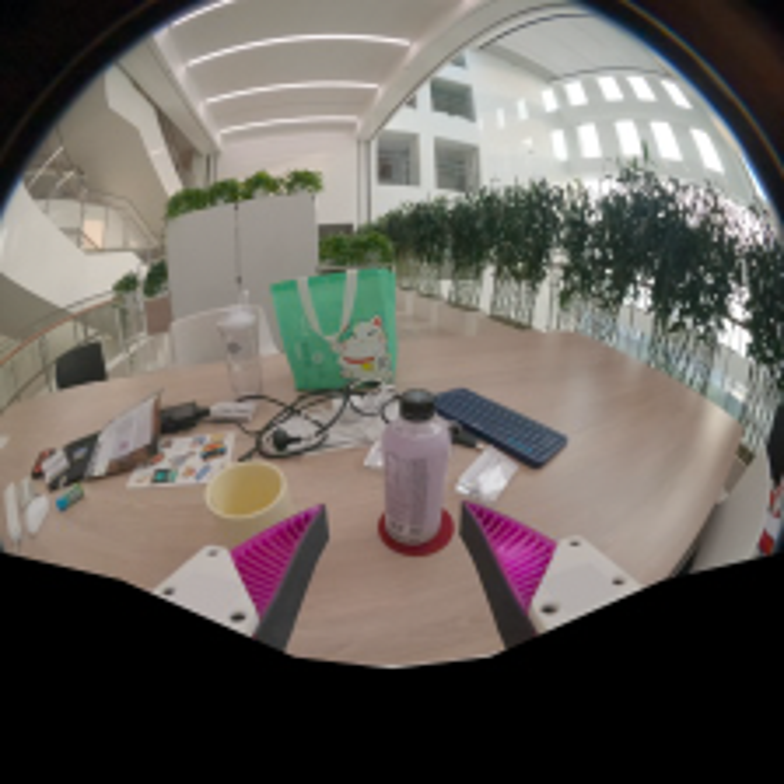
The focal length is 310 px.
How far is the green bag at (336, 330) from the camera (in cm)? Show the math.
Real size ≈ 24.6 cm
Opposite edges: (281, 338), (392, 322)
Size in pixels = √((392 − 281)² + (338 − 322)²) = 112 px
Depth = focal length × real size ÷ size in pixels = 310 × 24.6 ÷ 112 = 68.1 cm
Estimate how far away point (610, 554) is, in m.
0.25
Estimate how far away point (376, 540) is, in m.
0.32
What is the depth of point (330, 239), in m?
2.72
